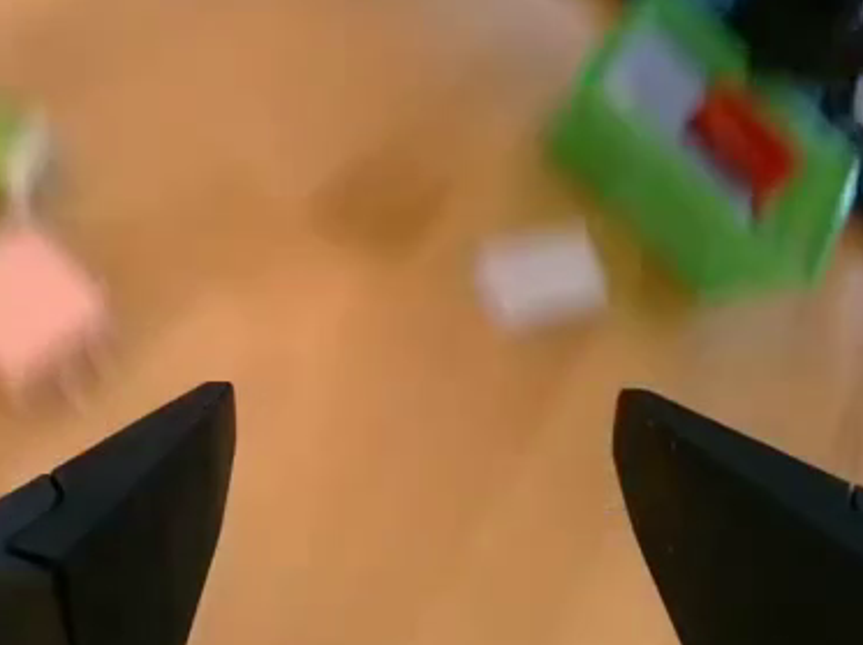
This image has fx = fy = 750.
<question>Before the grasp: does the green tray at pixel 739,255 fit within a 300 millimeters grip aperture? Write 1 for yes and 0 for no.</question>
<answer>1</answer>
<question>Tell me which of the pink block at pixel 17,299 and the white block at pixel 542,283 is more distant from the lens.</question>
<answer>That's the white block.</answer>
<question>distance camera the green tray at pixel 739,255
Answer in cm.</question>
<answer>35.9 centimeters.</answer>
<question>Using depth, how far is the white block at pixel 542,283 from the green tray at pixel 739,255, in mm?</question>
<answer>103 millimeters</answer>
